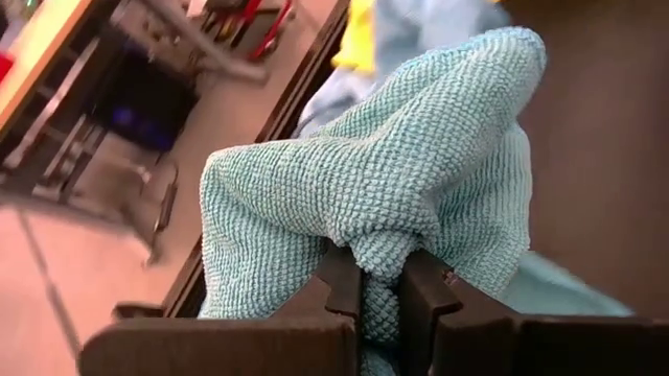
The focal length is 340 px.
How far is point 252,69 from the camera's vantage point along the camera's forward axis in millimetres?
2008

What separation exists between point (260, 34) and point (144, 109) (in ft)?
2.853

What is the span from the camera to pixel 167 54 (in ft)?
7.545

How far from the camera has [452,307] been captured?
0.198 ft

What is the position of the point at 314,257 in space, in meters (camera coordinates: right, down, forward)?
(-0.006, 0.018, 0.094)

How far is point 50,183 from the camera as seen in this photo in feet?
7.463

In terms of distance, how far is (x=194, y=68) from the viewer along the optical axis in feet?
7.946

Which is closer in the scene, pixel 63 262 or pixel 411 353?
pixel 411 353

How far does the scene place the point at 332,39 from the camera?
0.439 metres

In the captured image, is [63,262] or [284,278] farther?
[63,262]

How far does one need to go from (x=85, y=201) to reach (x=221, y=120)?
129.1cm

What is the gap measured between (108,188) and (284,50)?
1.606 metres

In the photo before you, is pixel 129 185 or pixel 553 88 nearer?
pixel 553 88

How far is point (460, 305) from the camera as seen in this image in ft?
0.200

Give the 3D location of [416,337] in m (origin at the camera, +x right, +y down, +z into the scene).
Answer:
(0.016, 0.029, 0.066)

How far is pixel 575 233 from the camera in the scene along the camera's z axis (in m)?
0.239

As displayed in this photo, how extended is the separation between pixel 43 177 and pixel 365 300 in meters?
2.783

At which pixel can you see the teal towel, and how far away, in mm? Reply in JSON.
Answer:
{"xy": [382, 284], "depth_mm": 80}
